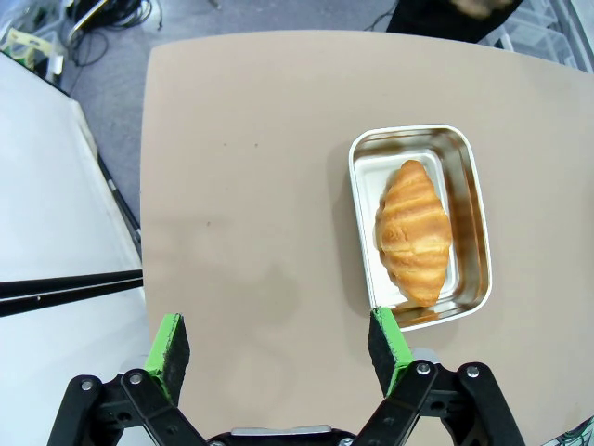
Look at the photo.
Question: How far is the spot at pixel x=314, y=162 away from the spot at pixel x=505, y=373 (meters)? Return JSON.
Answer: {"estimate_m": 0.354}

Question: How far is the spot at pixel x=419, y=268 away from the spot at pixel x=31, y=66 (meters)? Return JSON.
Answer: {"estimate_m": 1.717}

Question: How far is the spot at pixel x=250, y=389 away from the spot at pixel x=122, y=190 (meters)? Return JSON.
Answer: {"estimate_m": 1.157}

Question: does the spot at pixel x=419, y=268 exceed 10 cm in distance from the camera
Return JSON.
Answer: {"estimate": true}

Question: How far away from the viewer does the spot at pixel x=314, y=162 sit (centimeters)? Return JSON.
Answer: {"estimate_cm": 34.6}

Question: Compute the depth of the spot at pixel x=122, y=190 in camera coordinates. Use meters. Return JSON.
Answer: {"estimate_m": 1.248}

